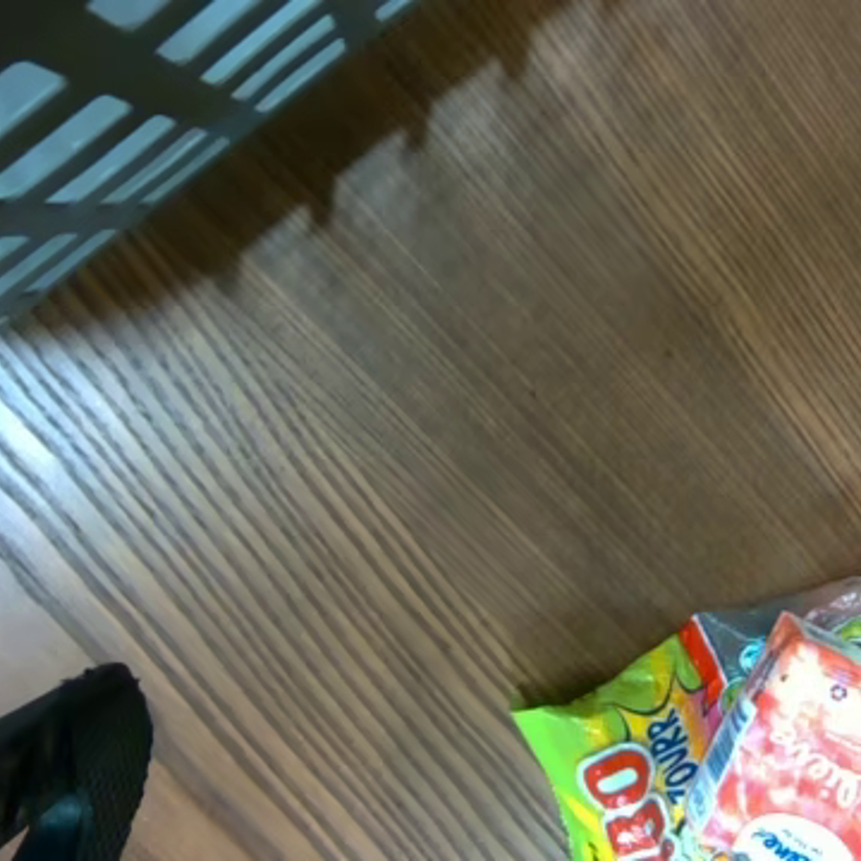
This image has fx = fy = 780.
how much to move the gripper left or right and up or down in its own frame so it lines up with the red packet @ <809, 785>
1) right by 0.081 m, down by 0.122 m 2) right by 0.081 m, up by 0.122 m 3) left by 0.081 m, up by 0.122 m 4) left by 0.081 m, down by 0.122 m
1)
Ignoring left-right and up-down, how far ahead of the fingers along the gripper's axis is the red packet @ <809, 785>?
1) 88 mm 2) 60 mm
1)
